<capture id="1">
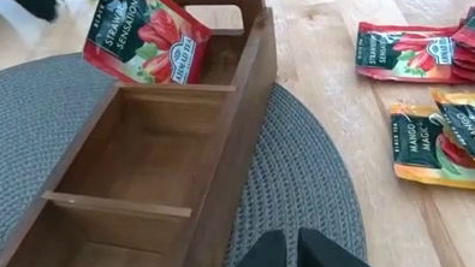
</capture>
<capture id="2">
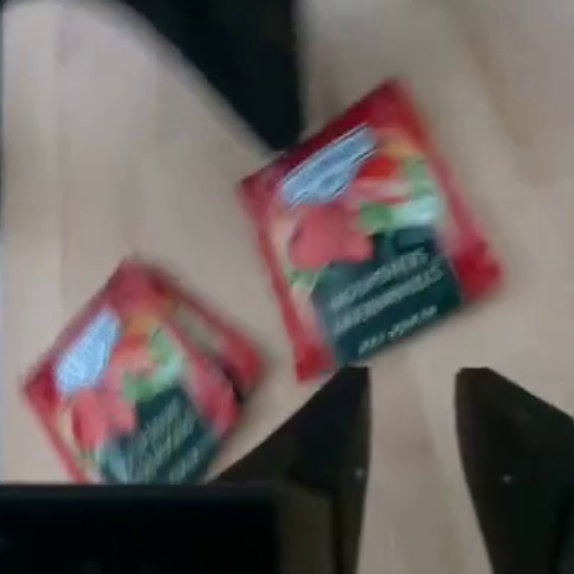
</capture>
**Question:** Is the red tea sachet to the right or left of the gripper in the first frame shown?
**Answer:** left

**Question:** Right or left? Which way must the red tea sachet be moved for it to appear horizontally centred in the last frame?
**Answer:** left

